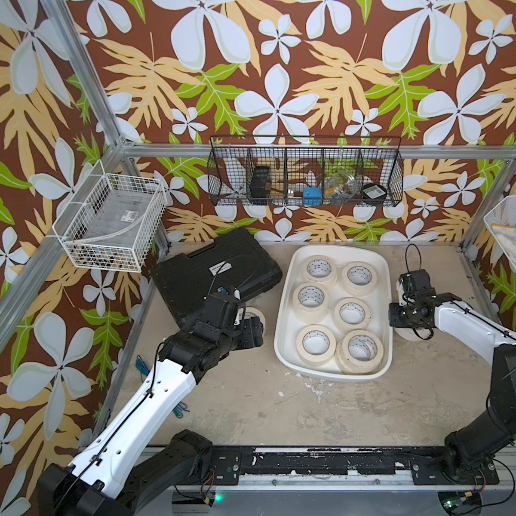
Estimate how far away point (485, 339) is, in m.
0.53
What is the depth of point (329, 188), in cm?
94.8
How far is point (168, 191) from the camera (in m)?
1.10
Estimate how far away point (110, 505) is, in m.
0.38
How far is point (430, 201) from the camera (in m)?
1.13
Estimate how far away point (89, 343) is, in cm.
82.8
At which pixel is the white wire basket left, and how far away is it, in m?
(114, 222), 0.802 m
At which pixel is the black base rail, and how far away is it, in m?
(392, 466), 0.757 m
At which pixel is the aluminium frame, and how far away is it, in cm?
(228, 499), 76.6 cm
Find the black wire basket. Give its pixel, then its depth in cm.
(367, 171), 100.4 cm
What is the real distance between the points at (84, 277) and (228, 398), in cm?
49.3
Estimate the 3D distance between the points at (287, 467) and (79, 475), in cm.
49.0
